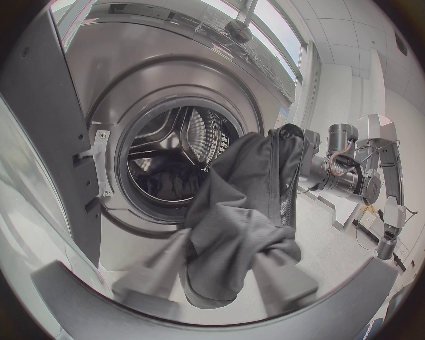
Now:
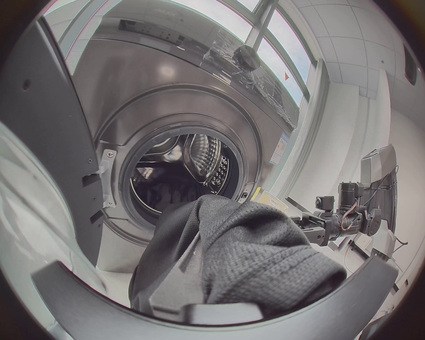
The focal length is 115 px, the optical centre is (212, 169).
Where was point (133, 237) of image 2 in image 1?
[137, 229]
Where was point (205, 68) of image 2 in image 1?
[198, 40]
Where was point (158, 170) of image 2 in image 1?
[156, 160]
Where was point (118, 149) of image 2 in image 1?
[111, 129]
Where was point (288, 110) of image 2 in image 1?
[285, 83]
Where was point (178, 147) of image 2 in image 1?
[174, 134]
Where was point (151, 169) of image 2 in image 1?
[149, 160]
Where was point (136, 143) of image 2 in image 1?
[130, 119]
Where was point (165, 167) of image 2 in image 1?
[163, 155]
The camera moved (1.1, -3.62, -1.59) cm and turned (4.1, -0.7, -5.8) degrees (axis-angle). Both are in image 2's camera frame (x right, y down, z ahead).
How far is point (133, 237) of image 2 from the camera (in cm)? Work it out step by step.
Match in image 1: (137, 229)
Lens distortion: too large to triangulate
Depth ≈ 25.6 cm
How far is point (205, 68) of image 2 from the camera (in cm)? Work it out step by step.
Match in image 1: (198, 40)
Lens distortion: too large to triangulate
Depth ≈ 16.1 cm
